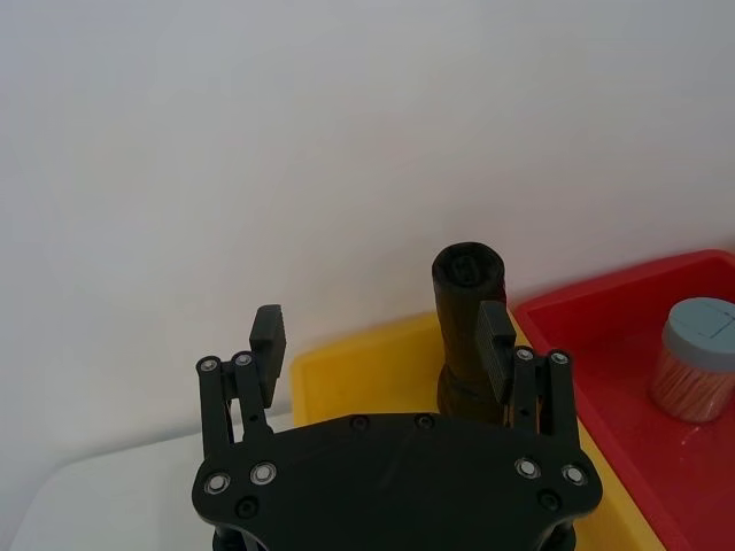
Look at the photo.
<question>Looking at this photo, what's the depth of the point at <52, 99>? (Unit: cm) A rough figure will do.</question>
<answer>Approx. 25 centimeters</answer>
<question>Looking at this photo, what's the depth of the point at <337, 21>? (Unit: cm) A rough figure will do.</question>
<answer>Approx. 25 centimeters</answer>
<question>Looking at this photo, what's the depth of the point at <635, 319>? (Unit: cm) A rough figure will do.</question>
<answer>Approx. 39 centimeters</answer>
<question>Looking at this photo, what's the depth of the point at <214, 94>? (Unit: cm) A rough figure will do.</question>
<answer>Approx. 26 centimeters</answer>
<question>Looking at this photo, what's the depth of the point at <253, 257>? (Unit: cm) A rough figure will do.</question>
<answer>Approx. 34 centimeters</answer>
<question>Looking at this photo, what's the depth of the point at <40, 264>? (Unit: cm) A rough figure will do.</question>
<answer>Approx. 31 centimeters</answer>
